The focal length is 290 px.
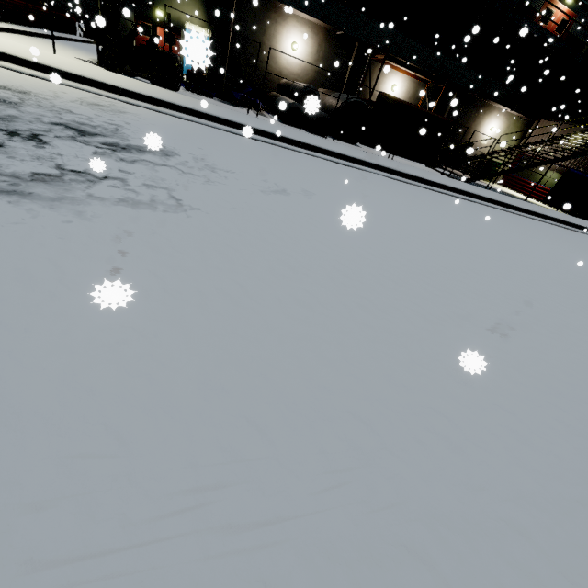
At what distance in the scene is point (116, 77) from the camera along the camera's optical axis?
28.3 ft

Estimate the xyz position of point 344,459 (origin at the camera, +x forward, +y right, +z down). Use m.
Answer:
(1.52, 0.26, 0.86)

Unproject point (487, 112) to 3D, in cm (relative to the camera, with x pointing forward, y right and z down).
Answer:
(2150, 1414, -1327)

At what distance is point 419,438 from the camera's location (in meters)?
1.78

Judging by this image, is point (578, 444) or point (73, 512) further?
point (578, 444)

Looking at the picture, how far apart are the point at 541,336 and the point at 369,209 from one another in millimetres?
3599

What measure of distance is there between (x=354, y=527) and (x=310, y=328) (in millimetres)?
1295

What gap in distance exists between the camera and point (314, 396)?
5.93 feet

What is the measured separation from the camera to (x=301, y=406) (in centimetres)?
172

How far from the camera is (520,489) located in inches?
66.7

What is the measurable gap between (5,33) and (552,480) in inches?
719

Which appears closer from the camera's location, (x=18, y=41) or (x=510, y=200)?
(x=18, y=41)

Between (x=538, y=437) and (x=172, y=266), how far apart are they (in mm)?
3023

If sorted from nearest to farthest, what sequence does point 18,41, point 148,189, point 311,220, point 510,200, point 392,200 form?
point 148,189, point 311,220, point 392,200, point 18,41, point 510,200

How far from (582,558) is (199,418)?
6.71ft

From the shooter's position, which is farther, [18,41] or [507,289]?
[18,41]

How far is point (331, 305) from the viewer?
2.67 metres

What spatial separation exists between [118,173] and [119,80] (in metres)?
7.12

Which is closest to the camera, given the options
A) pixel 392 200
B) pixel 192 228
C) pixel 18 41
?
pixel 192 228

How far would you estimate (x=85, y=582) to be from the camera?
957mm

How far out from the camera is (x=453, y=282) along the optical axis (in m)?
4.02

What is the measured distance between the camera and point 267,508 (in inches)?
49.6

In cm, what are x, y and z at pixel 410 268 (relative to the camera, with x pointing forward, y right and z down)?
(394, 156, -34)
